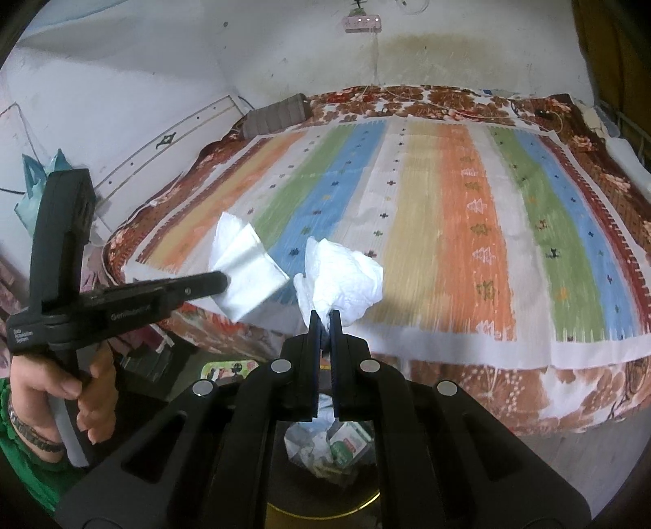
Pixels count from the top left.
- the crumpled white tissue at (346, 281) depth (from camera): 13.9 cm.
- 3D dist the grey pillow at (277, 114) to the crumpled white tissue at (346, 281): 127.3 cm.
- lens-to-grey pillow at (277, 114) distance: 113.3 cm.
